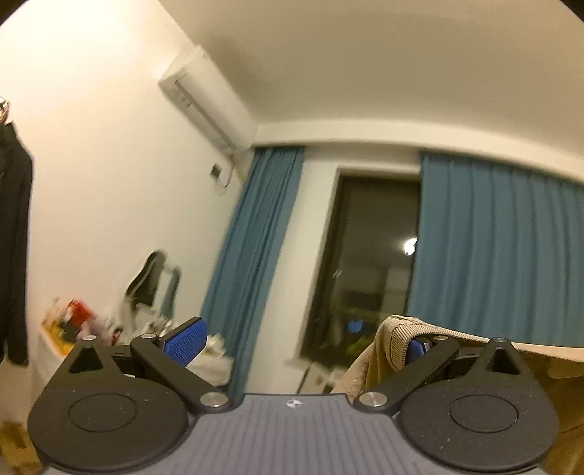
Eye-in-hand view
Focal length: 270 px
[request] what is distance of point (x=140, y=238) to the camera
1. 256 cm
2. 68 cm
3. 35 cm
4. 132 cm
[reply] 4.
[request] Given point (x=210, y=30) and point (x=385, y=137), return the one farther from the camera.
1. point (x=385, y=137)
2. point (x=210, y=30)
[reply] 1.
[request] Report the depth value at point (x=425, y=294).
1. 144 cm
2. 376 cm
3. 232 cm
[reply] 1.
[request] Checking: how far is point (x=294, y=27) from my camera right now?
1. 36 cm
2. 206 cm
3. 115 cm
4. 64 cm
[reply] 3.
